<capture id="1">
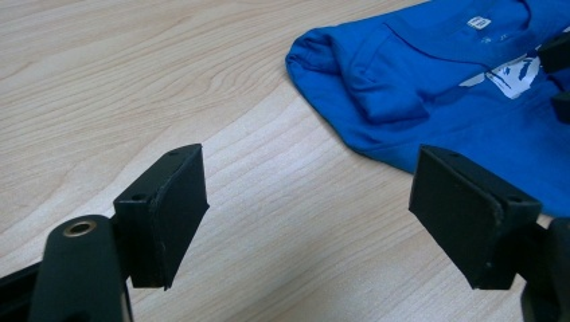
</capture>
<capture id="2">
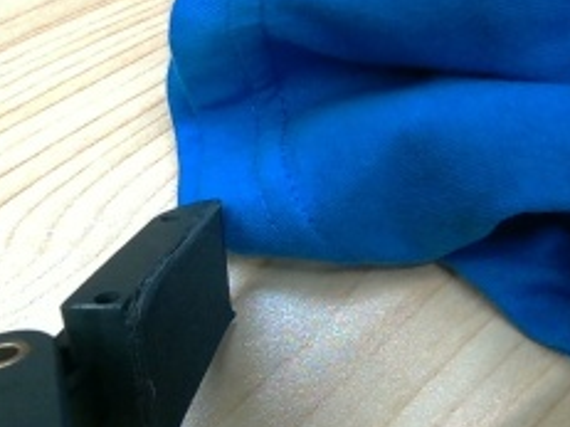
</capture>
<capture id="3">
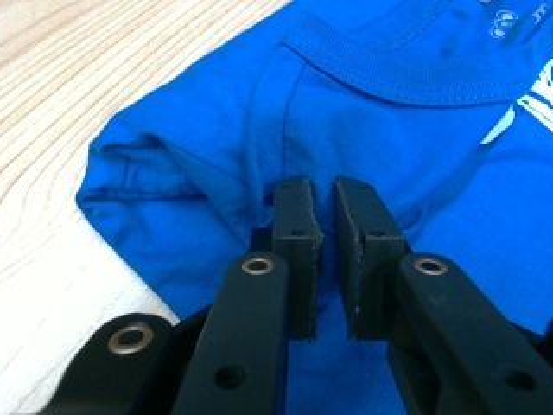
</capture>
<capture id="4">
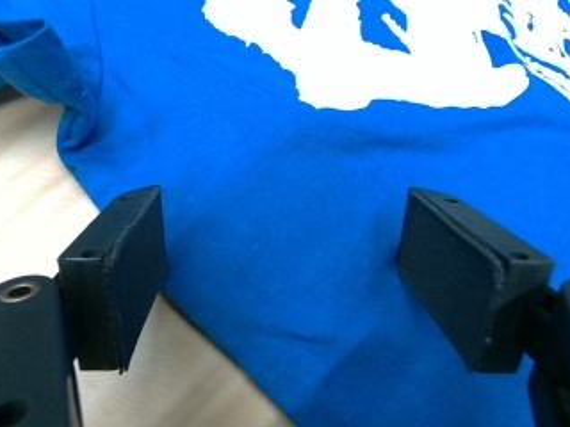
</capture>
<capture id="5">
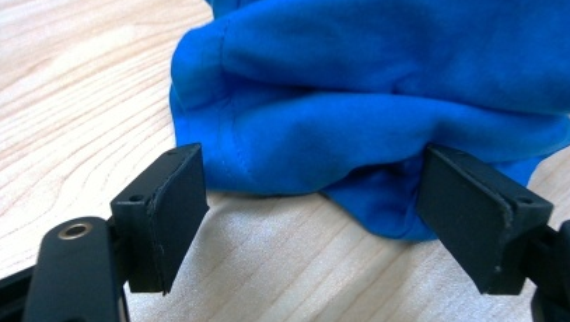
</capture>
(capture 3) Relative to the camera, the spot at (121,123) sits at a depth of 11.3cm.
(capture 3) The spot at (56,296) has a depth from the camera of 11.6cm.
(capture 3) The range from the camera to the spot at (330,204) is 10.3cm.
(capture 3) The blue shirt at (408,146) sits 11.3cm from the camera.
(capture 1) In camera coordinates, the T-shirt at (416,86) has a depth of 19.1cm.
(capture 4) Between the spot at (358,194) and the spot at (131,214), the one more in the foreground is the spot at (131,214).
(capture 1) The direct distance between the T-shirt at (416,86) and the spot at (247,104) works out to 11.1cm.
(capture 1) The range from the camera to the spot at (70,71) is 19.6cm.
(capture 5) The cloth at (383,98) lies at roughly 7.9cm from the camera.
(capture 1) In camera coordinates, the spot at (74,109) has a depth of 18.1cm.
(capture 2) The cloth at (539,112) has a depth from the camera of 7.0cm.
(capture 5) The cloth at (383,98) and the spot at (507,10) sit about 3.2cm from each other.
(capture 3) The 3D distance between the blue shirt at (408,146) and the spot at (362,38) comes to 4.4cm.
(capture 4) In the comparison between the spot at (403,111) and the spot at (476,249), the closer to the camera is the spot at (476,249).
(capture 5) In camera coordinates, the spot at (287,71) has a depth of 8.4cm.
